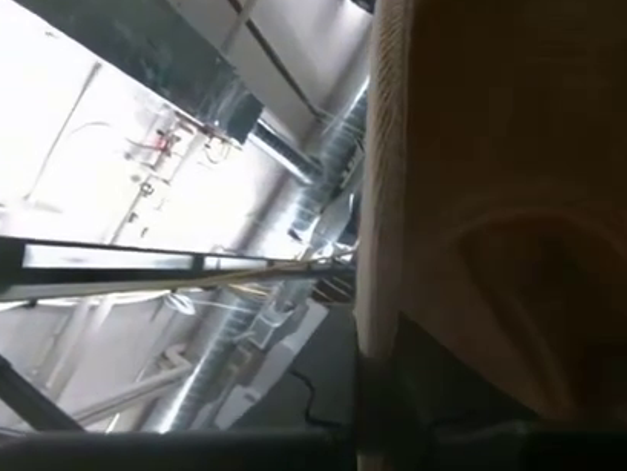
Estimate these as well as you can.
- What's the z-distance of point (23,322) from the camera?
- about 2.78 meters
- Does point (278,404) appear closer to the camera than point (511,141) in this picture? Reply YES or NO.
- YES
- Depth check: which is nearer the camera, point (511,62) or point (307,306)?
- point (511,62)
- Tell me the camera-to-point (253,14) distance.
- about 3.31 meters
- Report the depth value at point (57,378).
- about 2.99 meters
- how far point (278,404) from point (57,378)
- about 3.42 meters
